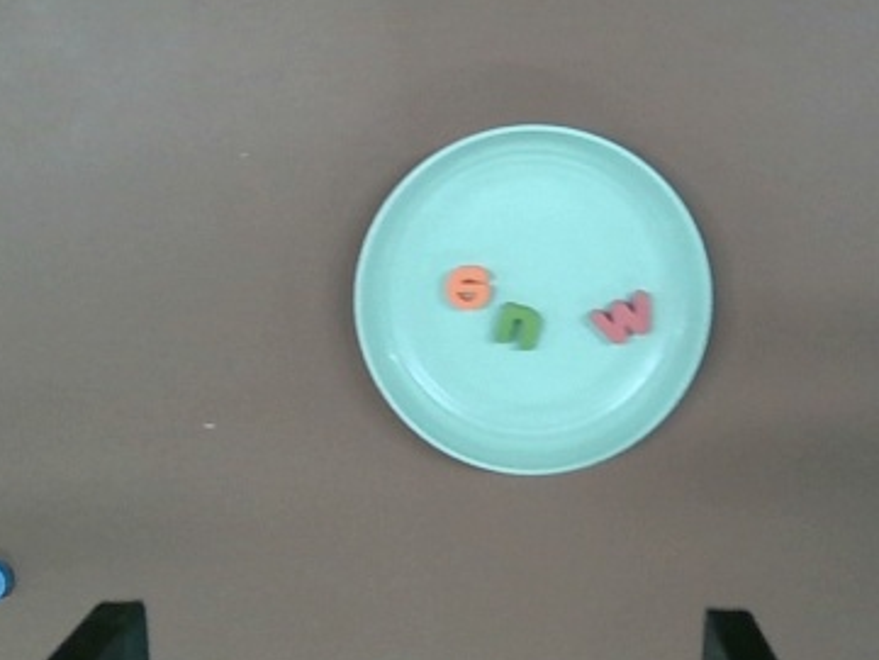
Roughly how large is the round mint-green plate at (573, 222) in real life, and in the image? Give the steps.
Real size ≈ 19.7 cm
Edges: (356, 300), (709, 300)
Size in the image = 709 - 356 = 353 px
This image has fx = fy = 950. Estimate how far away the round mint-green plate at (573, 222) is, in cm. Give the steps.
Depth = focal length * real size / size in the image = 950 * 19.7 / 353 = 53.0 cm
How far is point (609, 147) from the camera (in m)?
0.511
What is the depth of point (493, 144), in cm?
52.1
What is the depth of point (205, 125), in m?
0.538
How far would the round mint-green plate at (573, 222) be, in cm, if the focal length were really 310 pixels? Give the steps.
Depth = focal length * real size / size in the image = 310 * 19.7 / 353 = 17.3 cm
